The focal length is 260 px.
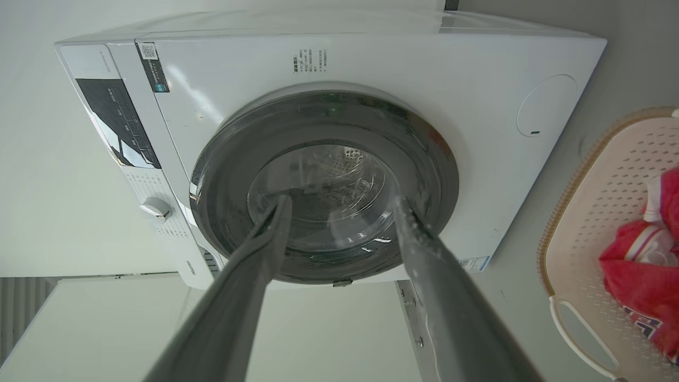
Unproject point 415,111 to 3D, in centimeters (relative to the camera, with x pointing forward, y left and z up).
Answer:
(38.9, -11.2, 11.8)

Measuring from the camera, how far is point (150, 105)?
1.289ft

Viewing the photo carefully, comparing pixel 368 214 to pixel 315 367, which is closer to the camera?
pixel 368 214

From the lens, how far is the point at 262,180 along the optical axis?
1.610 feet

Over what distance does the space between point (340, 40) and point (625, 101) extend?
0.466 metres

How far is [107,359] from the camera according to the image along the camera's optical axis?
1.173m

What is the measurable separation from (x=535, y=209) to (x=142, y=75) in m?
0.806

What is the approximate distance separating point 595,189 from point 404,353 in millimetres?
1241

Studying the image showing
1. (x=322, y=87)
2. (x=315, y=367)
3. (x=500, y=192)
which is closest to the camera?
(x=322, y=87)

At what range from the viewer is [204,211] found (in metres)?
0.468

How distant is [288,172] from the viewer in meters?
0.532

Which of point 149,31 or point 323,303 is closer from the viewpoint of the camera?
point 149,31

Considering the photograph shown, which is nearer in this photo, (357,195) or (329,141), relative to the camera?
(329,141)

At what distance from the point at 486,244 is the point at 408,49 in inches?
21.92

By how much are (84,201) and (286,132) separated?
131.2cm

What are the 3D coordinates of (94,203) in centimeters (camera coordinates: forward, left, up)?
(115.0, 110.7, -5.5)

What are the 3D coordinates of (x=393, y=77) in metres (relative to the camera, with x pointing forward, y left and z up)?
(0.392, -0.080, 0.171)

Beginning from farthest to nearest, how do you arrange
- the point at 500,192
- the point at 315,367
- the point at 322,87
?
the point at 315,367 → the point at 500,192 → the point at 322,87

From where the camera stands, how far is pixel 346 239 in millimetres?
645

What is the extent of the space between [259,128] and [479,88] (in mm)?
350

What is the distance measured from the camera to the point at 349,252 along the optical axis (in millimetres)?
642

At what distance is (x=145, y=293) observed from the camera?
1.419 m

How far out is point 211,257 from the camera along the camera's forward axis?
0.640 m
